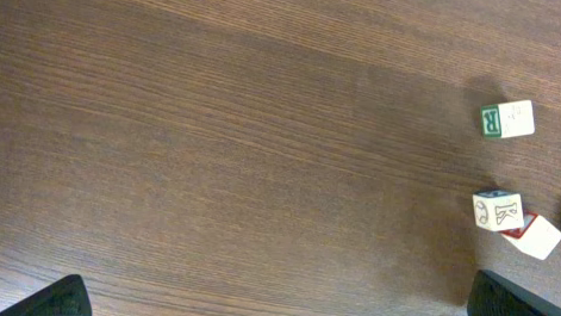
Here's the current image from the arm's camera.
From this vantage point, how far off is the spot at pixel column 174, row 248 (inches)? 14.1
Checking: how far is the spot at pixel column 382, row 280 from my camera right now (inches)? 14.6
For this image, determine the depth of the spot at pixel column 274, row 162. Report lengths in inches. 14.2
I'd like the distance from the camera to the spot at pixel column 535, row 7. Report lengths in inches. 14.7
